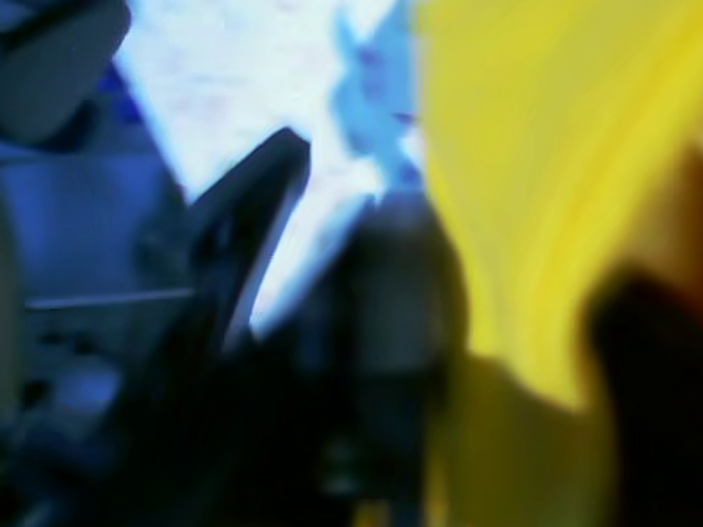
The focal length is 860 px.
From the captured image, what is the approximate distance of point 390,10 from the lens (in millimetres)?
283

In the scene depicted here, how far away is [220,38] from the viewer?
1.311ft

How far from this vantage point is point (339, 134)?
31.8 centimetres

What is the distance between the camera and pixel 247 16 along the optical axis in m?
0.374
